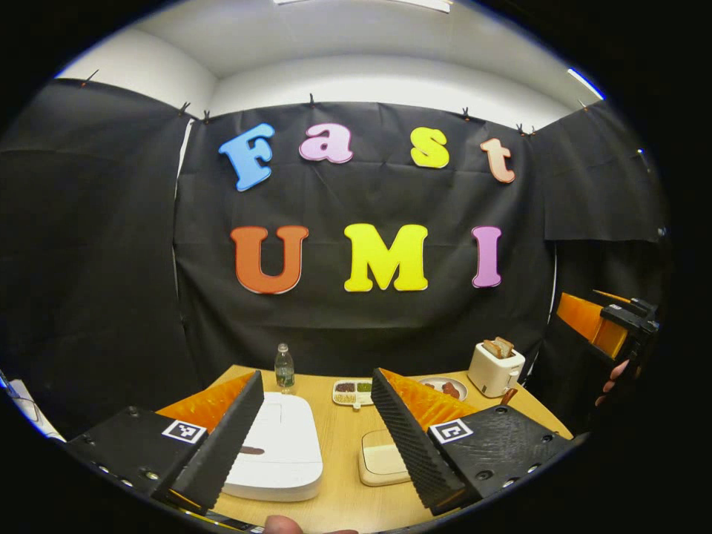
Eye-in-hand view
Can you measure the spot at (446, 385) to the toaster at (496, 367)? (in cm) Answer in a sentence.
They're about 19.4 centimeters apart.
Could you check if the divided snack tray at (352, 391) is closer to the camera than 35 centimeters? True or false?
False
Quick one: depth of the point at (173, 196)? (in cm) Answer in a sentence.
The camera is 74.0 centimeters from the point at (173, 196).
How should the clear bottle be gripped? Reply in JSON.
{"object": "clear bottle", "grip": "around the middle of the body", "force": "gentle", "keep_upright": true}
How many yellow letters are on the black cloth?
There are two yellow letters.
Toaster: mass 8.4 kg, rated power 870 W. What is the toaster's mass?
8.4 kg
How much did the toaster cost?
Can't tell from the photo.
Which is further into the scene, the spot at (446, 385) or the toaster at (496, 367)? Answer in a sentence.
The farther one is the spot at (446, 385).
